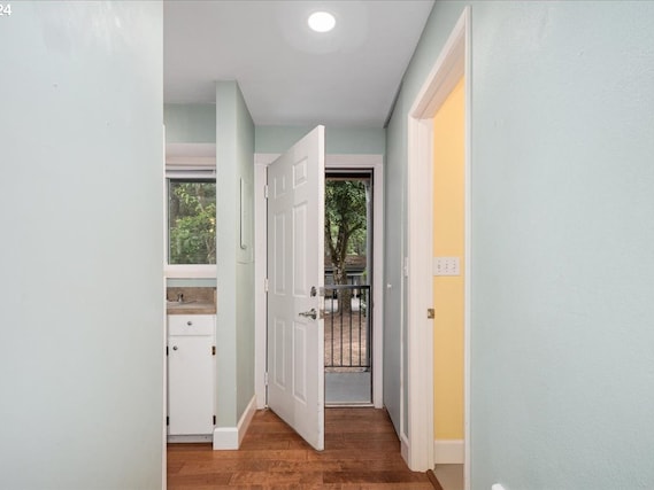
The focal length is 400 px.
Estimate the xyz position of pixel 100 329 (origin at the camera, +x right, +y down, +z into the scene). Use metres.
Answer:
(-0.51, 0.19, 0.90)

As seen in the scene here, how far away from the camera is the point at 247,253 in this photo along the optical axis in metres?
3.14

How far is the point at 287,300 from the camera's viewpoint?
3039mm

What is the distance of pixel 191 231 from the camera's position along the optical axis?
10.9 feet

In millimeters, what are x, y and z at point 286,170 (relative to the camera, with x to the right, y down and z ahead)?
(-312, -579, 3082)

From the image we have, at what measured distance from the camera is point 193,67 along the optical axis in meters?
2.50

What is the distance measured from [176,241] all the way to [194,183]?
524 millimetres

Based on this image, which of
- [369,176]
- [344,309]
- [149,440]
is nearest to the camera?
[149,440]

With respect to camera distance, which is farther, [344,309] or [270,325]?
[344,309]

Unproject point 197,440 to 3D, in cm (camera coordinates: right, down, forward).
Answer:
(-89, 134, 273)

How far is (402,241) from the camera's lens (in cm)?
264

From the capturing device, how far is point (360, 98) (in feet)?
9.58

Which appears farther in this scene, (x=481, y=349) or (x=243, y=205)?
(x=243, y=205)

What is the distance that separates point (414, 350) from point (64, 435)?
1.86 m

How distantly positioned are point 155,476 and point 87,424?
50 centimetres

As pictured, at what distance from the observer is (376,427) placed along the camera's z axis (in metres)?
3.02

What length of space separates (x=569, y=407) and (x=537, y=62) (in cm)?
77

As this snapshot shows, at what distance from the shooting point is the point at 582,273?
0.77m

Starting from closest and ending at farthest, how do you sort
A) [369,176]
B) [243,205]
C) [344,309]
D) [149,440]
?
[149,440] < [243,205] < [369,176] < [344,309]

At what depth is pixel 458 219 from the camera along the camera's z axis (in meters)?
2.55

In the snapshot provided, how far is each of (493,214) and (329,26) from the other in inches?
55.2

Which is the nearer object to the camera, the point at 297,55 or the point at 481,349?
the point at 481,349

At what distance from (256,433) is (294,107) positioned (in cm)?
247
